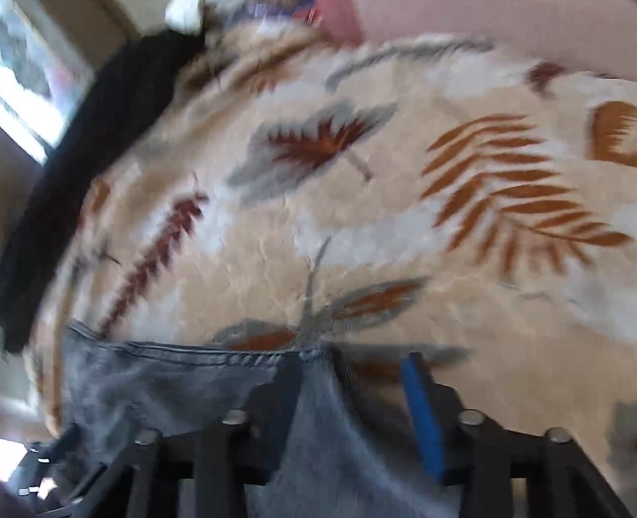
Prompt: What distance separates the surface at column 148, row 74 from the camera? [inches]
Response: approx. 17.6 in

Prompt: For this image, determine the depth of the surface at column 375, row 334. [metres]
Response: approx. 0.158 m

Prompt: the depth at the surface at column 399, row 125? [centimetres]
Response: approx. 22.4 cm

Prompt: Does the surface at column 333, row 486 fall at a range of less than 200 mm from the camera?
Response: yes

